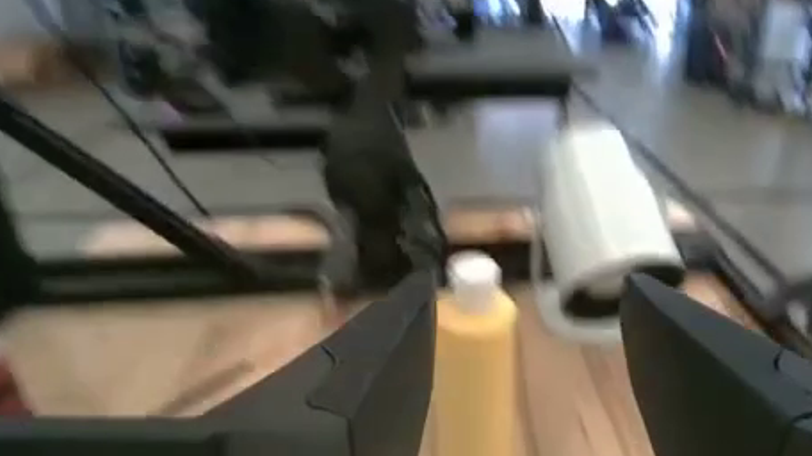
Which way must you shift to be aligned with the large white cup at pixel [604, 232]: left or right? Right.
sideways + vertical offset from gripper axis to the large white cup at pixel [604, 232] Right 0.084 m; down 0.109 m.
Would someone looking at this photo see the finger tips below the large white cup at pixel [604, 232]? Yes.
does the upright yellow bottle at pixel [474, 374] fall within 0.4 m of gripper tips Yes.
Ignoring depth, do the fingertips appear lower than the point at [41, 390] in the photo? No.
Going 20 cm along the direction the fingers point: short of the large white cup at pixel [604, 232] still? Yes.
